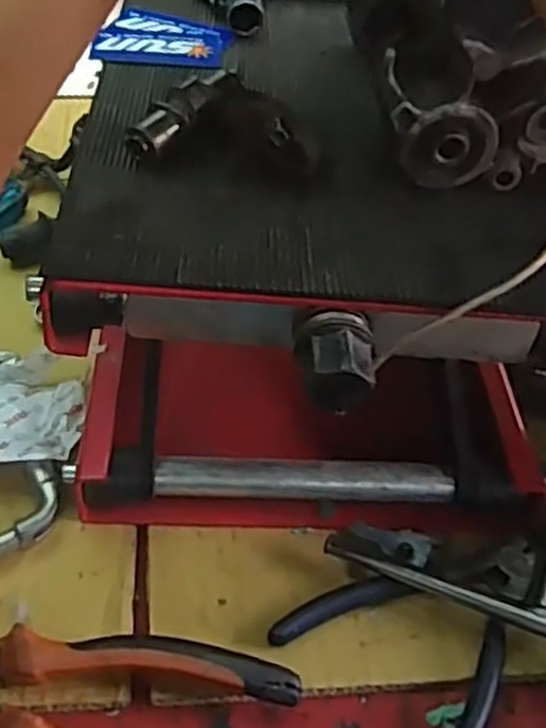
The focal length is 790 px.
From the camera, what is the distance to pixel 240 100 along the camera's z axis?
1.186 ft

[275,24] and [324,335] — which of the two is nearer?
[324,335]

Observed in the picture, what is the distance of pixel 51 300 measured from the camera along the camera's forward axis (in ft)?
0.994

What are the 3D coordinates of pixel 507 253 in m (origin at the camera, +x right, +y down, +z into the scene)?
(0.096, -0.047, 0.331)

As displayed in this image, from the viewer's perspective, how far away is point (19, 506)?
0.410 m

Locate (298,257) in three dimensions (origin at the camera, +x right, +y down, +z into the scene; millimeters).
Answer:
(10, -44, 318)

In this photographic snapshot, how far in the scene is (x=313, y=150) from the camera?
0.365 meters

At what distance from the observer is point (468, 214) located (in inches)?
13.75

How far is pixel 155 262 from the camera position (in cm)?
30.6

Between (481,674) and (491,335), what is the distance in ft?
0.485

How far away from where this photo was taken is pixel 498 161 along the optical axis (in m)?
0.356

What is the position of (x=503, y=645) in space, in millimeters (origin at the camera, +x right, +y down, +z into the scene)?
(101, 123, 371)

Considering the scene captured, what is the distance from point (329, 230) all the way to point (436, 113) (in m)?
0.067

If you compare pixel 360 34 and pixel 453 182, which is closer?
pixel 453 182

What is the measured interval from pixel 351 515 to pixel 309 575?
0.039 m

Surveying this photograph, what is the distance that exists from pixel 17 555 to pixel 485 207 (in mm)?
274

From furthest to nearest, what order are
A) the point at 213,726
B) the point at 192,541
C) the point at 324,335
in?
the point at 192,541 → the point at 213,726 → the point at 324,335

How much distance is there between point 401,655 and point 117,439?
0.546 ft

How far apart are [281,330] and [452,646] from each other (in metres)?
0.171

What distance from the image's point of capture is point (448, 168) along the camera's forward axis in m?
0.352

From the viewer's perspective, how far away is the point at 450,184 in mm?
357

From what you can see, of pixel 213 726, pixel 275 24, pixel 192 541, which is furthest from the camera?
pixel 275 24
